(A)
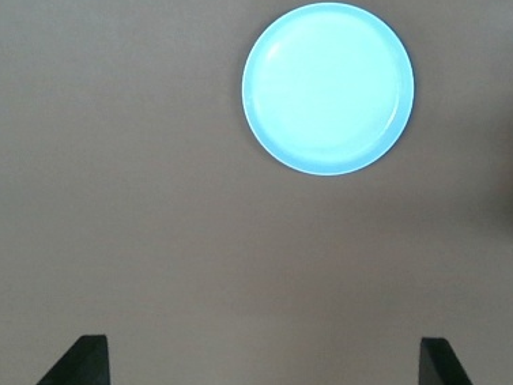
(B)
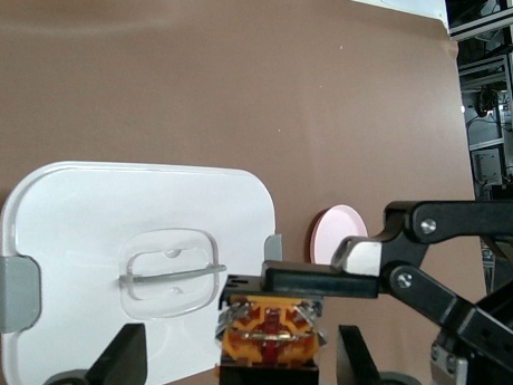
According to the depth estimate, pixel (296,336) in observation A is 65.6 cm from the camera.
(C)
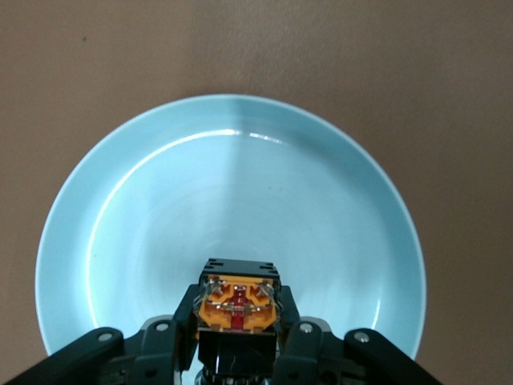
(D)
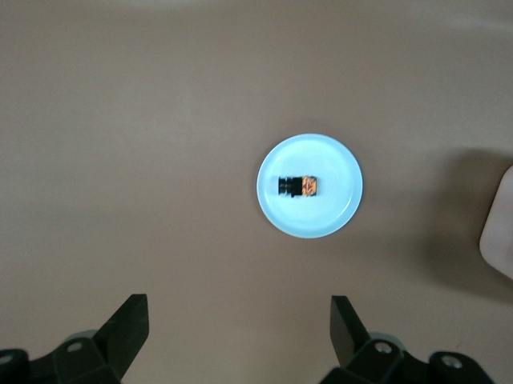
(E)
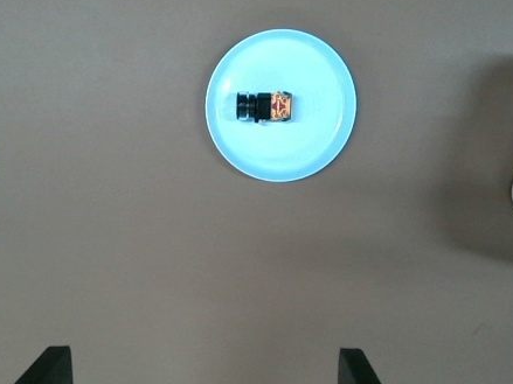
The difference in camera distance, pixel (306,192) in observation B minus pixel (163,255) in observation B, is 38.4 cm.
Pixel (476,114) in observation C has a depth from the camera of 15.9 cm.
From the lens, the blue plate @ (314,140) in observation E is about 58.4 cm away.
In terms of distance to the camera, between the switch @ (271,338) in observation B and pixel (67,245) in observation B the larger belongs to pixel (67,245) in observation B.
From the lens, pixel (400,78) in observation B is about 112.3 cm away.
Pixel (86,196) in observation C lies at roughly 15.6 cm from the camera.
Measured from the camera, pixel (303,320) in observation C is 12.8 cm away.
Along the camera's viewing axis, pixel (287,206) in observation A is 61.7 cm out.
